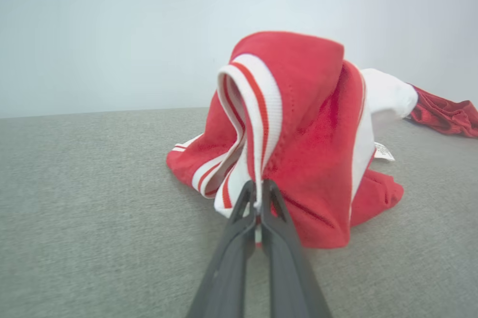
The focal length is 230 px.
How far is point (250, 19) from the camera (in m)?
0.457
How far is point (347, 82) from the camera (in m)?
0.119
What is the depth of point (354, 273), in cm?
16.1
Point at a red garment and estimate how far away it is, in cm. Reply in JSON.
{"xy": [453, 117], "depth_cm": 37.4}
